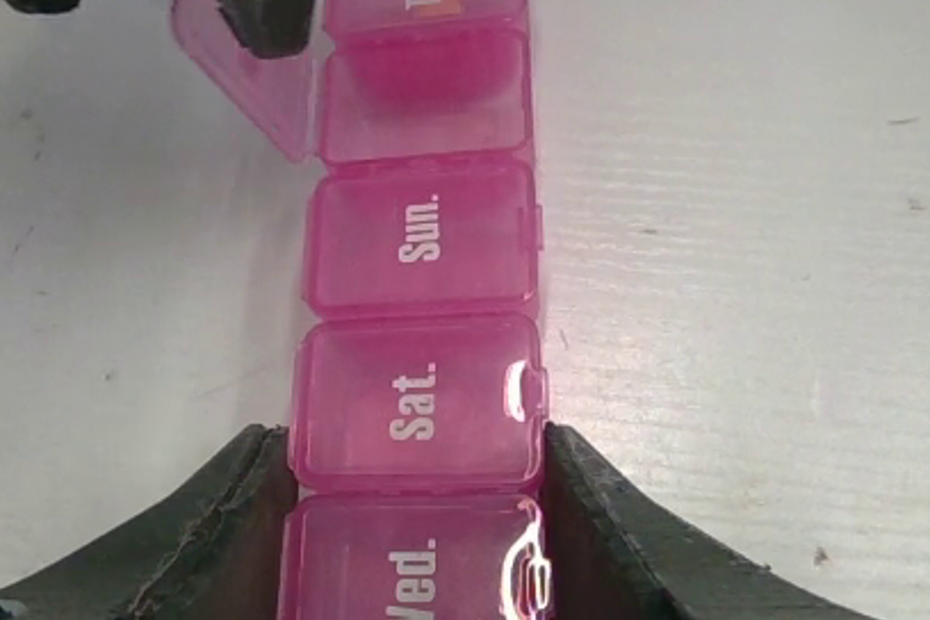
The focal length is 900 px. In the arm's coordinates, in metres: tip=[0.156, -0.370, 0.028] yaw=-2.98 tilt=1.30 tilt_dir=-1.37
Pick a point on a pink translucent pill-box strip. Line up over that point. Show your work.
Pink translucent pill-box strip: pixel (409, 593)
Where the gripper would land: (418, 449)
Offset right in the picture ≈ 0.002 m
Offset up in the picture ≈ -0.025 m
Picture right, in the arm's axes = (cos(yaw), sin(yaw)) = (cos(-2.98), sin(-2.98)) = (-0.987, -0.161)
Picture up, in the arm's axes = (-sin(yaw), cos(yaw)) = (0.161, -0.987)
Move = offset right × picture right + offset up × picture up = 0.002 × (-0.987, -0.161) + (-0.025) × (0.161, -0.987) = (-0.006, 0.024) m
New position = tip + move = (0.156, -0.370) + (-0.006, 0.024) = (0.150, -0.346) m
Distance to move = √((-0.006)² + 0.024²) = 0.025 m
Lined up to begin with (within 0.02 m)? 0.025 ≥ 0.02, so no
